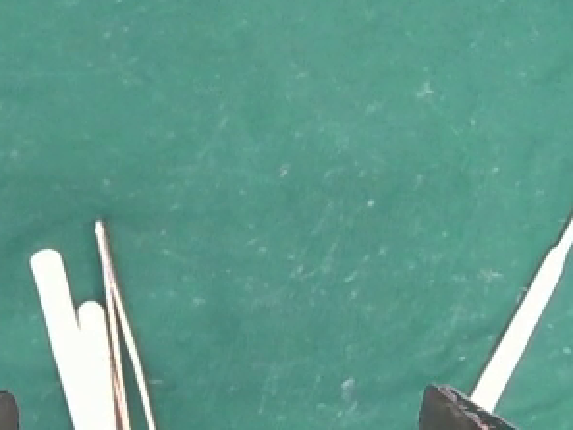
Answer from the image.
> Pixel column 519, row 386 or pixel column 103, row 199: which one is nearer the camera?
Pixel column 103, row 199.
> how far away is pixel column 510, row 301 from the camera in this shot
30.3 cm.
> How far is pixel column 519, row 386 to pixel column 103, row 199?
18.2 cm.
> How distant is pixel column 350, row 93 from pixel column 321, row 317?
8.4 cm.
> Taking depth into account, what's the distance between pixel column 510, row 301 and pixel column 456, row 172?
5.7 cm.
